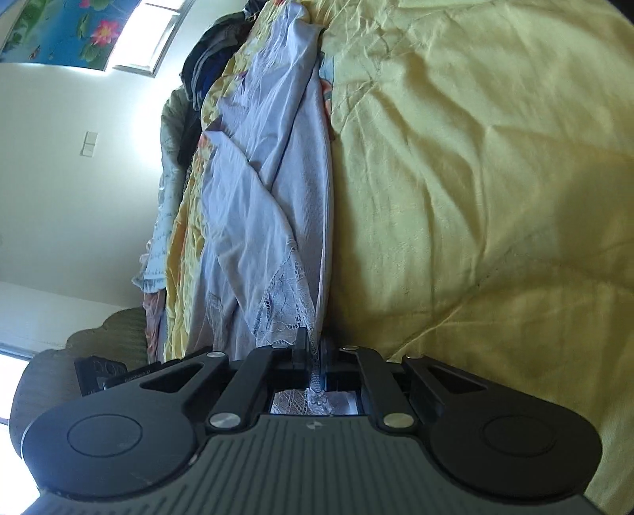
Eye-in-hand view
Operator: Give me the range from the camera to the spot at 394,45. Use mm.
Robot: 138 millimeters
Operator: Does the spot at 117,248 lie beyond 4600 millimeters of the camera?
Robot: No
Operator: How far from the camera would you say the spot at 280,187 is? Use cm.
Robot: 22.5 centimeters
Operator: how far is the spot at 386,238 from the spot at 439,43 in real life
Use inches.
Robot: 4.3 inches
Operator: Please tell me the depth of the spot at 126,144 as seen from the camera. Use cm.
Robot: 163.6 centimeters
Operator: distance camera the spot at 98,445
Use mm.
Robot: 37 millimeters
